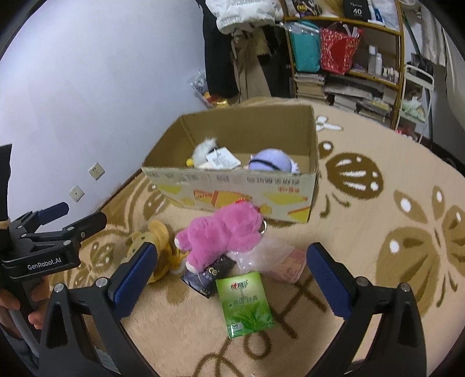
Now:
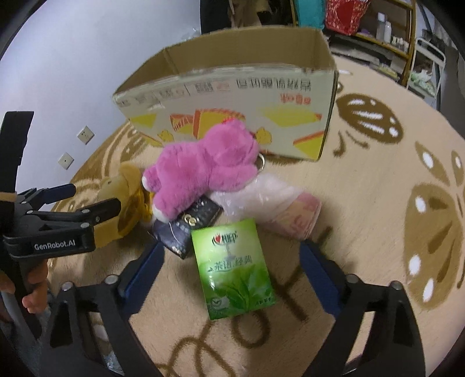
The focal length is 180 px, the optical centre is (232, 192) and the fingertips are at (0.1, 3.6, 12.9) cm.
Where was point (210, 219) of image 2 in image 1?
[227, 270]
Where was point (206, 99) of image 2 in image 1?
[223, 185]
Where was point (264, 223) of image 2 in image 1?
[266, 273]
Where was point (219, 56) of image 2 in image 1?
[229, 129]
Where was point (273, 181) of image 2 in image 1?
[272, 243]
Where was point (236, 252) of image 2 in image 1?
[247, 293]
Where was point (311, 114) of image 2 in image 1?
[300, 197]
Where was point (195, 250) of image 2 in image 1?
[219, 293]
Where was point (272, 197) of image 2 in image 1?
[271, 256]
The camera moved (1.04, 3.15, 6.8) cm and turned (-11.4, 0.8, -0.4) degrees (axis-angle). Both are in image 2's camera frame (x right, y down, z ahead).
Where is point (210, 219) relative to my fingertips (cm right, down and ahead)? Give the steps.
Same point in image 1: (227, 270)
Lens distortion: small
With the camera's turn undone = (227, 270) rotated by (11.4, -0.8, 0.4) degrees = (224, 230)
Shift in x = 224 - 210 = 14 px
Pixels from centre = 224 - 232 = -8 px
Depth = (focal length × move right - pixels from centre × move ahead) / shift = (180 × 1.04 - (-8) × 6.8) / 14 = (187.2 - (-54.4)) / 14 = 241.6 / 14 = 17.3 cm
Right of the camera = (x - centre x) × depth / focal length = (210 - 232) × 17.3 / 180 = -2.1 cm
Down from the camera = (y - centre y) × depth / focal length = (219 - 192) × 17.3 / 180 = 2.6 cm
Offset = (right, down, depth) - fingertips = (-2.1, 2.6, 17.3) - (0.1, 3.6, 12.9) = (-2.2, -1.0, 4.4) cm
Would closing now pinch that exact spot? no
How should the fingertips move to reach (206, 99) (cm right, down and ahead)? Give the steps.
Same point in image 1: (223, 185)
Lens distortion: too large to triangulate
Depth by eye ≈ 14.3 cm
Right of the camera ≈ -2.3 cm
Down from the camera ≈ -8.2 cm
Offset = (right, down, depth) - fingertips = (-2.3, -8.2, 14.3) - (0.1, 3.6, 12.9) = (-2.4, -11.8, 1.4) cm
Would closing now pinch that exact spot? no
